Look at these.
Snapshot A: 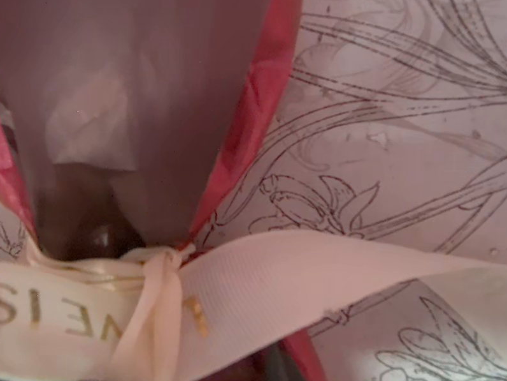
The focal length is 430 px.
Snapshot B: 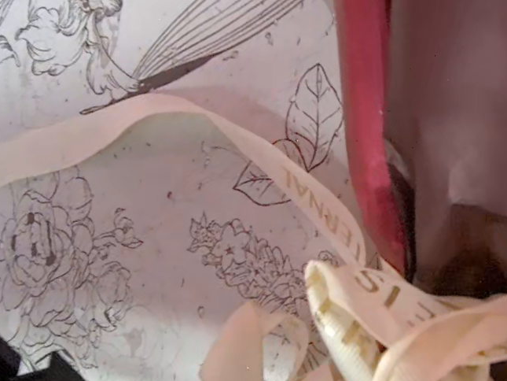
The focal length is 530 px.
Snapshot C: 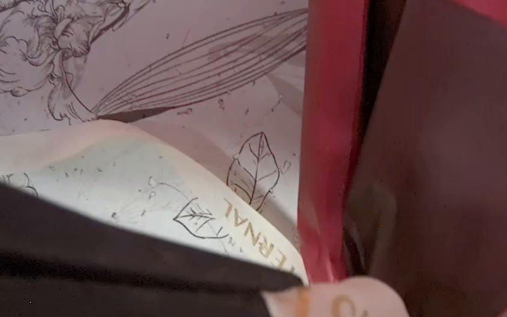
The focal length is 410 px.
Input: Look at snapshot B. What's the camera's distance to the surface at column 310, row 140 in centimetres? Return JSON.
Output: {"value_cm": 23.0}
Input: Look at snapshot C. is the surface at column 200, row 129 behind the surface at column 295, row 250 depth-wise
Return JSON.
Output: {"value": true}
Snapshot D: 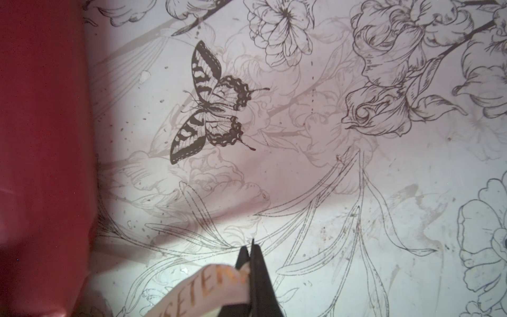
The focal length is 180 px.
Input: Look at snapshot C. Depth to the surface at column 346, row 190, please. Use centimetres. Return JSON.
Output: {"value_cm": 14.1}
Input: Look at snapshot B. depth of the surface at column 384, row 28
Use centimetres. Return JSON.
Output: {"value_cm": 14.4}
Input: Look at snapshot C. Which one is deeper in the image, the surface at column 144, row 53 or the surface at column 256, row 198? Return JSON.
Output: {"value": "surface at column 144, row 53"}
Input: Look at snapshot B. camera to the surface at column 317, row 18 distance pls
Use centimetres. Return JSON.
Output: {"value_cm": 23.1}
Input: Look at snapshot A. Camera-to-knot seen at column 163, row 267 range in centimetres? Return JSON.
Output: {"value_cm": 9.8}
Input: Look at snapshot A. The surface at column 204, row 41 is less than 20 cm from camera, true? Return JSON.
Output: {"value": true}
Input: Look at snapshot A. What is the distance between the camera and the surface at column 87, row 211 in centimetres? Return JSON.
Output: {"value_cm": 9.4}
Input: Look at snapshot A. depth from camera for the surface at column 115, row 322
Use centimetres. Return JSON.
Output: {"value_cm": 9.2}
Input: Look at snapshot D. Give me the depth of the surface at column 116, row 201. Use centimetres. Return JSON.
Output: {"value_cm": 14.2}
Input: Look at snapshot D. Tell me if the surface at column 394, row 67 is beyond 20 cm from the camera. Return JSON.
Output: {"value": false}
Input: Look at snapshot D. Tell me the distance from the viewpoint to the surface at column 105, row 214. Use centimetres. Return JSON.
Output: {"value_cm": 14.2}
